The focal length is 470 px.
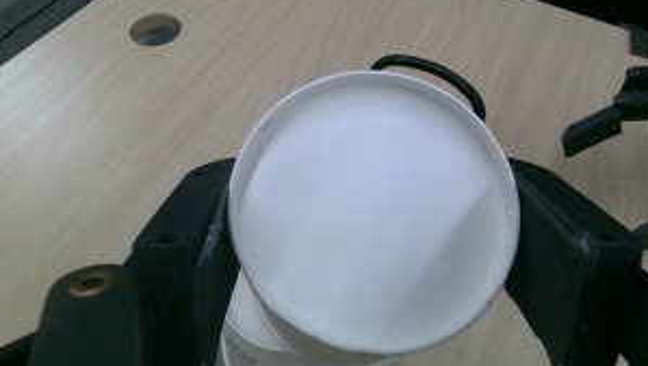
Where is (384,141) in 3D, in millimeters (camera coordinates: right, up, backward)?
(11, 8, -86)

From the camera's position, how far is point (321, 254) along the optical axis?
0.270 ft

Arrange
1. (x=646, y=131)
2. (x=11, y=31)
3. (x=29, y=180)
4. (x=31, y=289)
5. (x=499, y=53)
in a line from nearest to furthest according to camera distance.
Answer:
(x=31, y=289)
(x=29, y=180)
(x=646, y=131)
(x=499, y=53)
(x=11, y=31)

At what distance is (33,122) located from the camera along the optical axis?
1.249ft

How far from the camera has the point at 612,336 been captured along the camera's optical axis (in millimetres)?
73

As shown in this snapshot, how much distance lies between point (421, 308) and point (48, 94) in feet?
1.370

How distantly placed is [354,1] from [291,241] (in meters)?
0.452

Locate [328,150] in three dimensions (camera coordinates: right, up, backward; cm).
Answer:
(0.1, 0.6, -8.6)

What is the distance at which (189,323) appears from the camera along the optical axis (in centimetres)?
7.1

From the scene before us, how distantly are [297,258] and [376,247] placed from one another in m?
0.014

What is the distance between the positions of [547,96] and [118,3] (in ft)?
1.403

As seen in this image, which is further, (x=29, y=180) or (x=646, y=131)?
(x=646, y=131)

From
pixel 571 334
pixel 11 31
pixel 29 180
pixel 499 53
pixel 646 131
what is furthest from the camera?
pixel 11 31

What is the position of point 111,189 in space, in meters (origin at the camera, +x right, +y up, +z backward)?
(-0.158, -0.005, -0.349)

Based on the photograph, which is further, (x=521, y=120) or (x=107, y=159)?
(x=521, y=120)

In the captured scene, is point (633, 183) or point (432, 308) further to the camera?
point (633, 183)

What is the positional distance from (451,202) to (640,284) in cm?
3.0

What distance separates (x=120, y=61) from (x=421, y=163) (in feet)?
1.340

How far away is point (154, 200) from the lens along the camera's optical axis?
346 millimetres

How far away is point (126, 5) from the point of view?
0.469 meters

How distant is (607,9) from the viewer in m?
0.693

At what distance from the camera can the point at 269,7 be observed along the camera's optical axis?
0.474 m

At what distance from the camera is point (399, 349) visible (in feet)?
0.254
